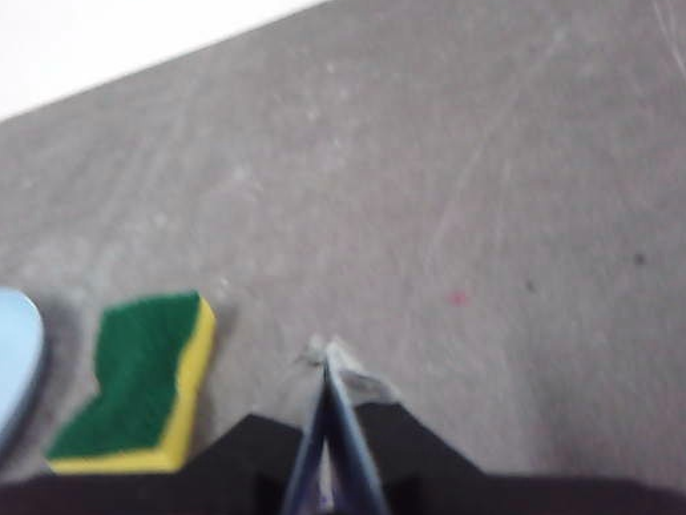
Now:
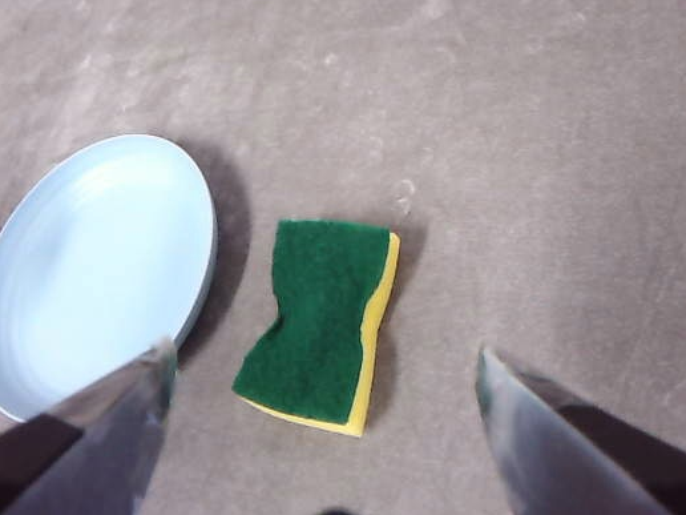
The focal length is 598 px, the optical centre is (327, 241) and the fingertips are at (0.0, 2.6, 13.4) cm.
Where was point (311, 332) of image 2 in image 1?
[128, 385]
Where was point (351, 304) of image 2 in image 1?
[166, 355]
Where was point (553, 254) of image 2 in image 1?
[336, 298]
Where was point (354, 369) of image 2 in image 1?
[166, 401]
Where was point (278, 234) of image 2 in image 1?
[102, 323]
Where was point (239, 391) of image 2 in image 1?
[51, 453]
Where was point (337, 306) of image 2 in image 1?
[152, 360]
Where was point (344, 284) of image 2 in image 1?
[160, 340]
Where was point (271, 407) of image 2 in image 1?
[82, 453]
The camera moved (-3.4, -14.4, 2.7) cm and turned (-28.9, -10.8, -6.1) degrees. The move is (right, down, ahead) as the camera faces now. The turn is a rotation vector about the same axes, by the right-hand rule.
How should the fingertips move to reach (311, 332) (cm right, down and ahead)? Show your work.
Same point in image 1: (128, 385)
Lens distortion: small
Corrected for the turn = (128, 385) rotated by (28.9, 10.8, 6.1) degrees = (250, 61)
Parallax in y = 61 - 332 = -271 px
Pixels from centre = 61 - 241 = -180 px
Depth = (focal length · move down - pixels from centre · move ahead) / parallax = (598 · (-14.4) - (-180) · 2.7) / (-271) = (-8611.2 - (-486)) / (-271) = -8125.2 / (-271) = 30.0 cm
Right of the camera = (x - centre x) · depth / focal length = (311 - 327) · 30.0 / 598 = -0.8 cm
Down from the camera = (y - centre y) · depth / focal length = (332 - 241) · 30.0 / 598 = 4.6 cm
From the fingertips = (right, down, depth) - fingertips = (-0.8, 4.6, 30.0) - (0.0, 2.6, 13.4) = (-0.8, 2.0, 16.6) cm
Would closing now pinch that exact spot? no
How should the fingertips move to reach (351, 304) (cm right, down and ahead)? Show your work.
Same point in image 1: (166, 355)
Lens distortion: small
Corrected for the turn = (166, 355) rotated by (28.9, 10.8, 6.1) degrees = (286, 34)
Parallax in y = 34 - 304 = -270 px
Pixels from centre = 34 - 241 = -207 px
Depth = (focal length · move down - pixels from centre · move ahead) / parallax = (598 · (-14.4) - (-207) · 2.7) / (-270) = (-8611.2 - (-558.9)) / (-270) = -8052.3 / (-270) = 29.8 cm
Right of the camera = (x - centre x) · depth / focal length = (351 - 327) · 29.8 / 598 = 1.2 cm
Down from the camera = (y - centre y) · depth / focal length = (304 - 241) · 29.8 / 598 = 3.1 cm
From the fingertips = (right, down, depth) - fingertips = (1.2, 3.1, 29.8) - (0.0, 2.6, 13.4) = (1.2, 0.5, 16.4) cm
Would closing now pinch that exact spot? no
